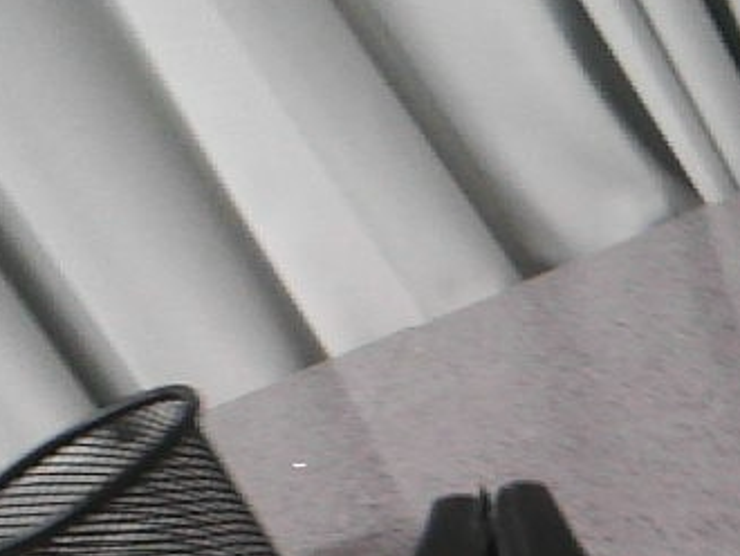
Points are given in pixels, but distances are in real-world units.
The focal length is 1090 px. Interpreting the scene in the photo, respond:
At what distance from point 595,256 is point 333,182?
0.158 metres

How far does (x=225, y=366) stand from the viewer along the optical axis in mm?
714

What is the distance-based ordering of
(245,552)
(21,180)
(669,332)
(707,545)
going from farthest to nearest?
(21,180) > (669,332) > (245,552) > (707,545)

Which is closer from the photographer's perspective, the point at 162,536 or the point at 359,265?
the point at 162,536

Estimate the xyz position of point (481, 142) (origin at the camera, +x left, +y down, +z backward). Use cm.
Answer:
(-6.7, -8.2, -66.1)

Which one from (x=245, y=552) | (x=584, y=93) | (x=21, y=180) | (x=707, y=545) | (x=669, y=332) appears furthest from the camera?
(x=21, y=180)

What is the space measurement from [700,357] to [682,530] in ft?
0.382

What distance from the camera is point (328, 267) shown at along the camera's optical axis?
26.51 inches

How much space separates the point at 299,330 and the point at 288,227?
0.074 meters

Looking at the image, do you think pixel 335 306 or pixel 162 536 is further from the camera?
pixel 335 306

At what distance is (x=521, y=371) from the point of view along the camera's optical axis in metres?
0.510

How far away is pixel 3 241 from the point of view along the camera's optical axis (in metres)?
0.732

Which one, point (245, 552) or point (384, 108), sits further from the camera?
point (384, 108)

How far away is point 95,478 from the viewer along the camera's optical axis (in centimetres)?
39.6

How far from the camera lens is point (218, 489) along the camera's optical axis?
1.145 ft

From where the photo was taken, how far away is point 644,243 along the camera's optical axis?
0.584 m

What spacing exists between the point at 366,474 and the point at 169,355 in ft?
0.836

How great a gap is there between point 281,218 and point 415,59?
4.90 inches

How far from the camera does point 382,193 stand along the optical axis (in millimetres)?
641

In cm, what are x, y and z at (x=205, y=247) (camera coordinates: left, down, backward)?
(10.1, -1.9, -69.5)

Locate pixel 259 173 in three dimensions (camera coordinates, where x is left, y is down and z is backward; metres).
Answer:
(0.065, -0.062, -0.660)

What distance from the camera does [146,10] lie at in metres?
0.637

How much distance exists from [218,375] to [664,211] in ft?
0.982
